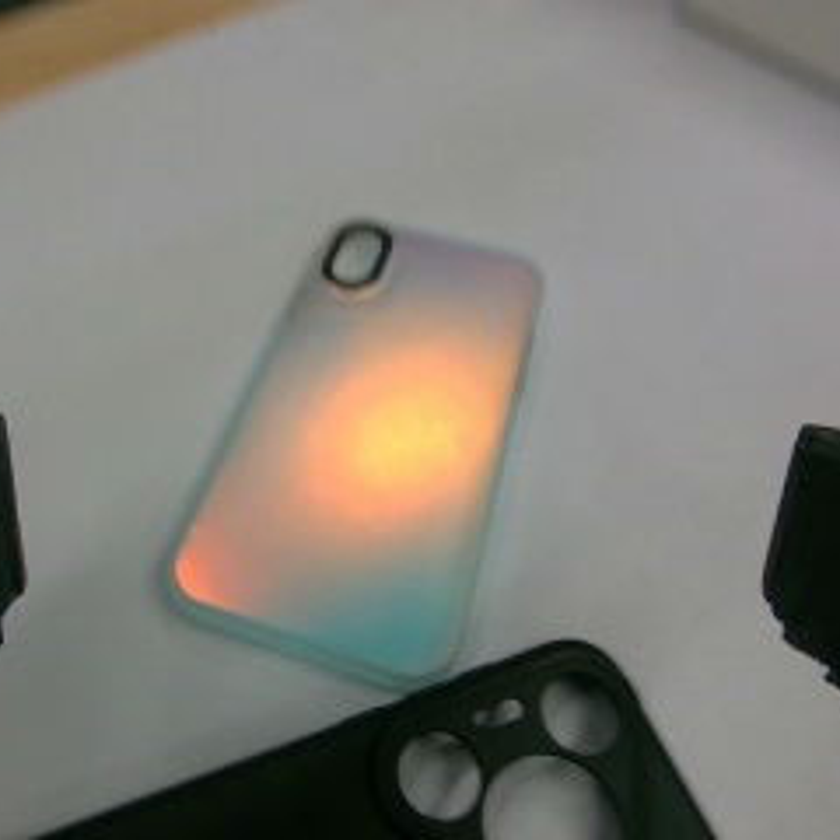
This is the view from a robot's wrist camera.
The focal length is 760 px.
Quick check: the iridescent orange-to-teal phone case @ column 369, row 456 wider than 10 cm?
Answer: Nope
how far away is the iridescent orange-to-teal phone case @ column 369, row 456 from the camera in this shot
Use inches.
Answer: 9 in
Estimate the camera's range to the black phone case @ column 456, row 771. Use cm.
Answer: 16 cm
